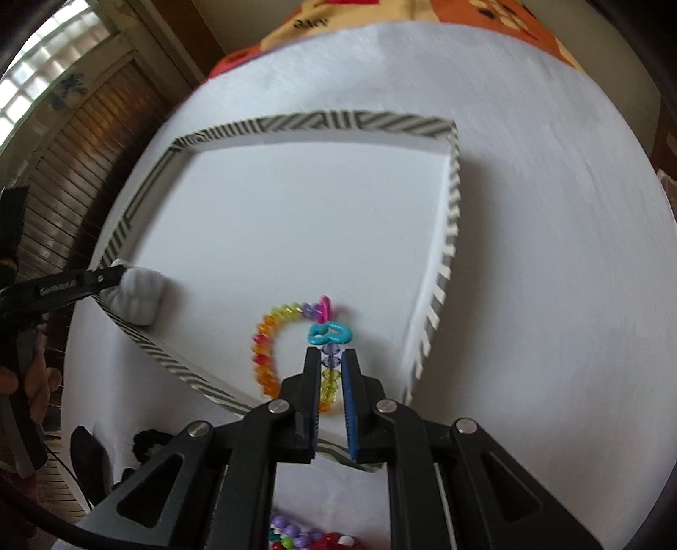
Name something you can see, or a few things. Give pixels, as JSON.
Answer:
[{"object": "rainbow bead bracelet", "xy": [265, 343]}]

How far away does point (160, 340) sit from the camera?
190 millimetres

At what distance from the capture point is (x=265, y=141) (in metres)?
0.228

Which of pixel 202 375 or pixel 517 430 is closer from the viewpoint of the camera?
pixel 517 430

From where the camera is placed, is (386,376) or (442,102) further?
(442,102)

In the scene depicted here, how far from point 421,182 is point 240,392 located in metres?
0.196

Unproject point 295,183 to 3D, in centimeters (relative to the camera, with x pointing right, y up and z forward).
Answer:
(-2.7, 8.9, 20.5)

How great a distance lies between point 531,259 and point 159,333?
0.980ft

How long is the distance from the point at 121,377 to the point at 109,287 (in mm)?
96

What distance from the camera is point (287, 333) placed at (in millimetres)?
161

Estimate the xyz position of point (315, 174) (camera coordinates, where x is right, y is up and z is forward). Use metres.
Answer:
(-0.010, 0.096, 0.203)

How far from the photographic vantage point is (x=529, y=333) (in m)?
0.121

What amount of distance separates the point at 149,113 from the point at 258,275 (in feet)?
1.930

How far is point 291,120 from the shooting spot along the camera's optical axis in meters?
0.199

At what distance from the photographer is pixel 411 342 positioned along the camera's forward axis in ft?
0.458

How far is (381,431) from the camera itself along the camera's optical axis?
69 mm

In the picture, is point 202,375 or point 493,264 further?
point 202,375

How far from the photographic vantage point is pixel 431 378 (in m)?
0.131
